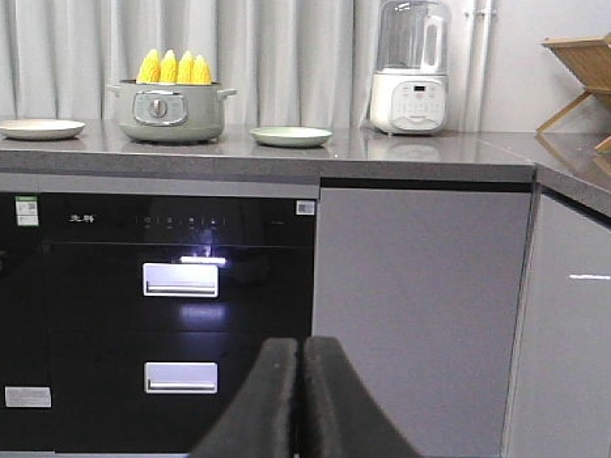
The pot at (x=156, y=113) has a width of 0.13 meters.
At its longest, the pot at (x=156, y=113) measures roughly 0.24 meters.
